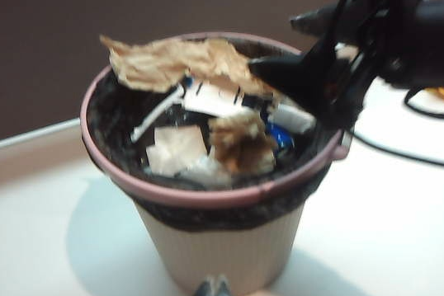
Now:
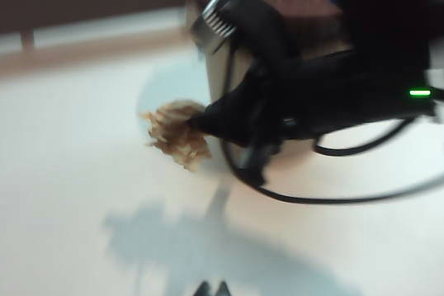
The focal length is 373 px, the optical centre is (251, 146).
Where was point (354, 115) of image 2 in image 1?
moved
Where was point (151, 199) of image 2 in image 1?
out of view
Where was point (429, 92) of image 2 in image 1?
moved
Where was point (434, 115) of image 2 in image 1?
moved
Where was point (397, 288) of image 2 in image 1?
out of view
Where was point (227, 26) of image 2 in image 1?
moved
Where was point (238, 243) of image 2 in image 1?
out of view
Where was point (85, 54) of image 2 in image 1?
[4, 164]
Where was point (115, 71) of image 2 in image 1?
[41, 185]
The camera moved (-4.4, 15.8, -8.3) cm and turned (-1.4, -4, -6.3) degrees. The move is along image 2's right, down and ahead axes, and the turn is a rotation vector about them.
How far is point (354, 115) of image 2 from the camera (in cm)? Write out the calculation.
Same point in image 1: it moved, so can't triangulate
Depth by eye ≈ 26.1 cm
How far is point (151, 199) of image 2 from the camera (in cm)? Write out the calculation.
Same point in image 1: out of view, so can't triangulate
Depth by eye ≈ 52.7 cm
